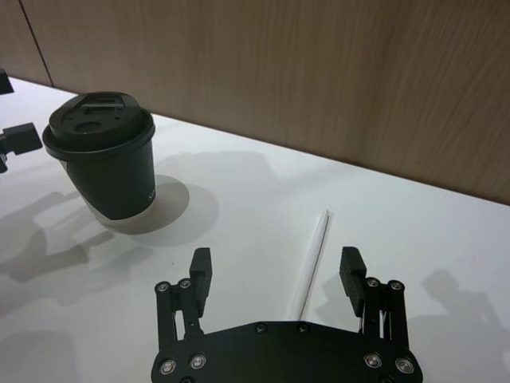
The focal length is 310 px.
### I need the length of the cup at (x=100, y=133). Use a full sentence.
At full length, the cup at (x=100, y=133) measures close to 12.0 cm.

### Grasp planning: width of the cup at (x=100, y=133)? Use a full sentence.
The real width of the cup at (x=100, y=133) is roughly 8.5 cm.

